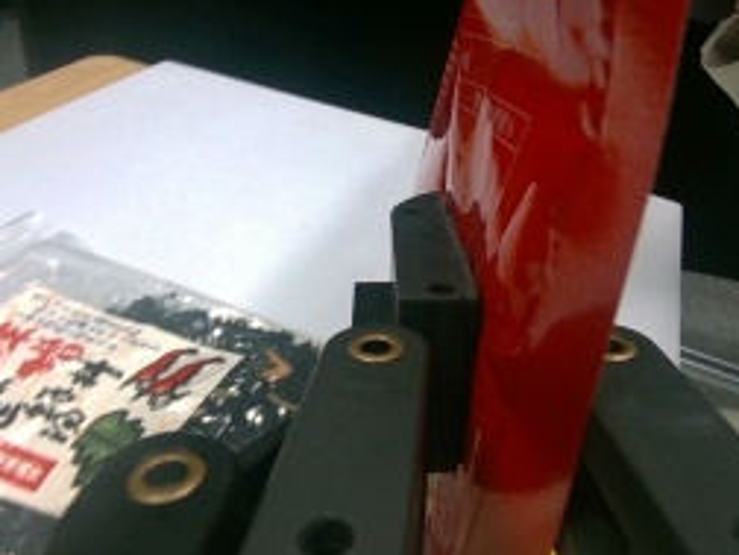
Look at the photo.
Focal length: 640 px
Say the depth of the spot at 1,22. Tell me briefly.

About 2470 mm from the camera.

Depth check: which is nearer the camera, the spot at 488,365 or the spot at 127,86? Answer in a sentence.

It's the spot at 488,365.

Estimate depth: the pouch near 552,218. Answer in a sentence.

It's about 65 mm away.

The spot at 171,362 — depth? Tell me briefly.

Maybe 296 mm.

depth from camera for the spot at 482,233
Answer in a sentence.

It's about 87 mm away.

